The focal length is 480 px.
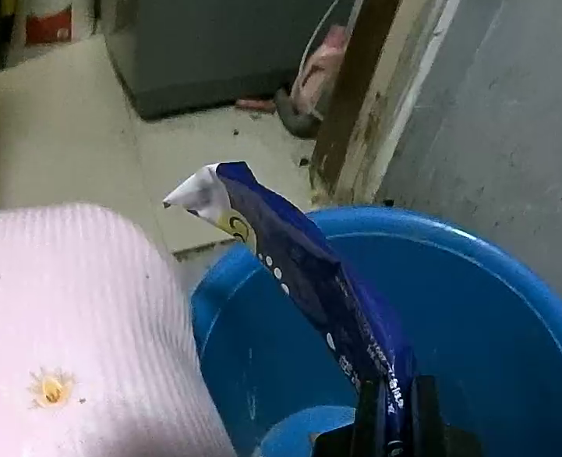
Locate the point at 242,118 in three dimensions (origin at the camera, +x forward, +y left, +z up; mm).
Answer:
(1103, 95, 254)

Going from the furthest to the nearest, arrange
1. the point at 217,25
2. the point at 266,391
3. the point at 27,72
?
the point at 27,72, the point at 217,25, the point at 266,391

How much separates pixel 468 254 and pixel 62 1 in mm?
1334

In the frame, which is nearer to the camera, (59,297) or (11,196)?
(59,297)

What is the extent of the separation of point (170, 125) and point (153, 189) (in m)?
0.20

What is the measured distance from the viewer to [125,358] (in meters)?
0.15

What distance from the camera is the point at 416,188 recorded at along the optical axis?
92.5cm

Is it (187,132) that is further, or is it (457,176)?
(187,132)

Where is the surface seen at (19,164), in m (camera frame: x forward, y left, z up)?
(0.916, 0.572, 0.143)

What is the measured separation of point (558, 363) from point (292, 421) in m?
0.30

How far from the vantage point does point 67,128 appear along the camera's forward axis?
3.300 ft

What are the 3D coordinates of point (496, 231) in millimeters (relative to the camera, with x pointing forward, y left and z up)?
(750, -362, -1)

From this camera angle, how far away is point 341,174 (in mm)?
915

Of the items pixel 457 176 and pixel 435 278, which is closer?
pixel 435 278

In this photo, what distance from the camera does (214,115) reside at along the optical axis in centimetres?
109.6

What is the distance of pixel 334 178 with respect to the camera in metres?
0.94

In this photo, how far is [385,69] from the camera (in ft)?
2.42

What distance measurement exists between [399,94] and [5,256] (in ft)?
2.29

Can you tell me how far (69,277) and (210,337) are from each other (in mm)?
128

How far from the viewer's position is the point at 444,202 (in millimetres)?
858

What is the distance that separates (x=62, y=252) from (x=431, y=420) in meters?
0.15

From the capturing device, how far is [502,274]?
1.065 ft

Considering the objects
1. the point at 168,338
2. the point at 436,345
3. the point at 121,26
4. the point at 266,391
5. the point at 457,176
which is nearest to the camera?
the point at 168,338
